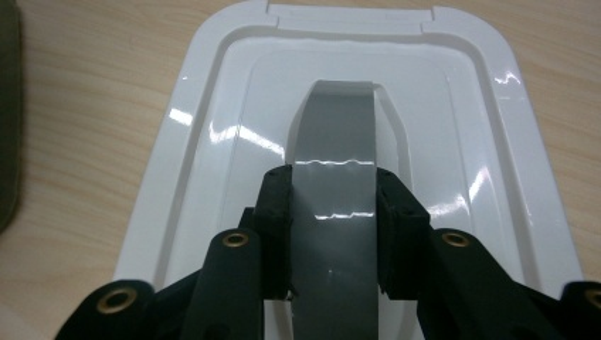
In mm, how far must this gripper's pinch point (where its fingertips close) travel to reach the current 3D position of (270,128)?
71

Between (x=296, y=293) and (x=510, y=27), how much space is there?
25.3 cm

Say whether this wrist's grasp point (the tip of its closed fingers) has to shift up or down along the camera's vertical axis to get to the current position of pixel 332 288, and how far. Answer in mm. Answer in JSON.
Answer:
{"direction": "down", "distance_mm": 24}

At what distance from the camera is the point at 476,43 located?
0.625 ft

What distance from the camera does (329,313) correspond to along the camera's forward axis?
0.078m

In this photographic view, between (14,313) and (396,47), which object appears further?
(396,47)

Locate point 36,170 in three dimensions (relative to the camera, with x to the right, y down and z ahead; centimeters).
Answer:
(-14.5, 0.1, 16.9)

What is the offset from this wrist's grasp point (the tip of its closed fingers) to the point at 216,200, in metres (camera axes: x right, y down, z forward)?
(-0.052, 0.009, 0.045)

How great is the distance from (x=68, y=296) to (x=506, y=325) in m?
0.172

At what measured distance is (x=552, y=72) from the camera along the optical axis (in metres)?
0.205

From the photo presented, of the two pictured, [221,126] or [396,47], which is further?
[396,47]

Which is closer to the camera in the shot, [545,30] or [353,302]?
[353,302]

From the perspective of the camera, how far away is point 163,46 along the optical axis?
0.210 m

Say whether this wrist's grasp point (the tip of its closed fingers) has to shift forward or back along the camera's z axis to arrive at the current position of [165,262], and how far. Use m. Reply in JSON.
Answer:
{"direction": "forward", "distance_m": 0.029}

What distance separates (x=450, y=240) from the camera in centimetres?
6.9

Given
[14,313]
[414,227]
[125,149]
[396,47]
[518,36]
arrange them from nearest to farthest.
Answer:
[414,227]
[14,313]
[125,149]
[396,47]
[518,36]

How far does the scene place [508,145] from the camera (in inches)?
6.33

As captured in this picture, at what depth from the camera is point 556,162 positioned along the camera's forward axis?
6.85 inches

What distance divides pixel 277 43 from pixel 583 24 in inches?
8.90

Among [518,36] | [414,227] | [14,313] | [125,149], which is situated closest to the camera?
[414,227]

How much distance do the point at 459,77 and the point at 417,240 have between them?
15.5cm

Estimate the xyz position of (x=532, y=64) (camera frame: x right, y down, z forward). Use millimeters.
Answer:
(158, -72, 208)

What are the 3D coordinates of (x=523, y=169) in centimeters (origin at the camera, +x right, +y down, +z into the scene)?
(11.2, 0.0, 15.3)

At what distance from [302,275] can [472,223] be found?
94 mm

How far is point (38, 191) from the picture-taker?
0.536 ft

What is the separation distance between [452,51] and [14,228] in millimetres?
267

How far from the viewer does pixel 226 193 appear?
0.522ft
